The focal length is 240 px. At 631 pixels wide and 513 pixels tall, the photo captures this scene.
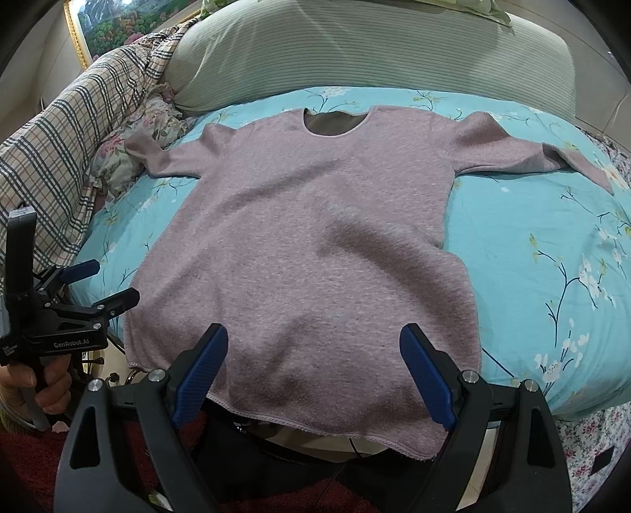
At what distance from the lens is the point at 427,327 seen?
182 mm

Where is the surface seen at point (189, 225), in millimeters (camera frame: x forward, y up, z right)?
(352, 58, -197)

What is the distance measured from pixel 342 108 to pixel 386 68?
196mm

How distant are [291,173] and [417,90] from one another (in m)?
0.45

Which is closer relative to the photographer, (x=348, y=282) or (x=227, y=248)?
(x=348, y=282)

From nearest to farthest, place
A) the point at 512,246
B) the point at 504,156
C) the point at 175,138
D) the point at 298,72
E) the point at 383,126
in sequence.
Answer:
the point at 512,246 → the point at 504,156 → the point at 383,126 → the point at 298,72 → the point at 175,138

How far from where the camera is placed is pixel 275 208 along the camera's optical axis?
0.34 m

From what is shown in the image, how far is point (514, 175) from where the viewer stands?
10.10 inches

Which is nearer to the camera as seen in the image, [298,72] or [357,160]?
[357,160]

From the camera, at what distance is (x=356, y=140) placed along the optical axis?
1.283 ft

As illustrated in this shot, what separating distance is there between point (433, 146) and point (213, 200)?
0.37 metres

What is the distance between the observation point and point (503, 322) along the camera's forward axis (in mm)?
168

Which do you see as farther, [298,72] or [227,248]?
[298,72]

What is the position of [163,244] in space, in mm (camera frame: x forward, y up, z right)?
(340, 28, -242)

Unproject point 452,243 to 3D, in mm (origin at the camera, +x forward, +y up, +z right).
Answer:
(227, 19, 148)

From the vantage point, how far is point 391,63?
0.47 metres

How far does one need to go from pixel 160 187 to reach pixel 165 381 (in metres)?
0.61

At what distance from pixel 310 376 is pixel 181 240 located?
28.4 cm

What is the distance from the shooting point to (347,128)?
1.403ft

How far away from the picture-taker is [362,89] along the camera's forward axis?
0.54 m

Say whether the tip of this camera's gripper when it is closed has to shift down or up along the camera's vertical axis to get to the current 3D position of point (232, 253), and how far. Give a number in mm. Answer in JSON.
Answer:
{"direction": "up", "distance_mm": 47}

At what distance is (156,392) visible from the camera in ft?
0.22

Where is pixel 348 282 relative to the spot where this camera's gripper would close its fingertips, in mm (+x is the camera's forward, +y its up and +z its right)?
(105, 17, 33)

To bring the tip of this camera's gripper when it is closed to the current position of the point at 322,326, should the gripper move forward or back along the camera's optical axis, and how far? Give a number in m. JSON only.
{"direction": "forward", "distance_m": 0.080}

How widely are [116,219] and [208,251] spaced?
1.427 feet

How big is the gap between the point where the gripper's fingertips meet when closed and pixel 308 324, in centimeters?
8.7

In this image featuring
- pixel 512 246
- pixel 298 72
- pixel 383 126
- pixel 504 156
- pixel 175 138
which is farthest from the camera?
pixel 175 138
